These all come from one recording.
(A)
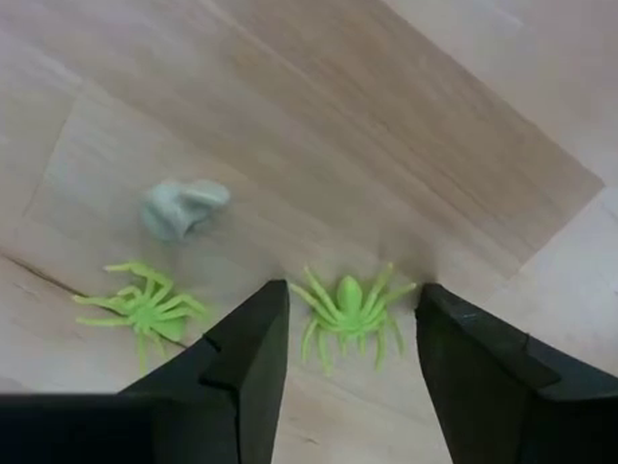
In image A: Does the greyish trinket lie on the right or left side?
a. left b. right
a
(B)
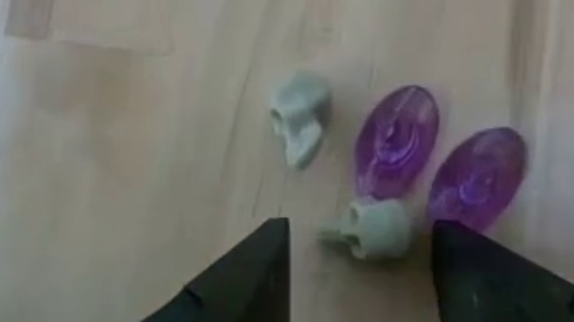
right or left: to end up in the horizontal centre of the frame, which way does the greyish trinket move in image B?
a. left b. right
a
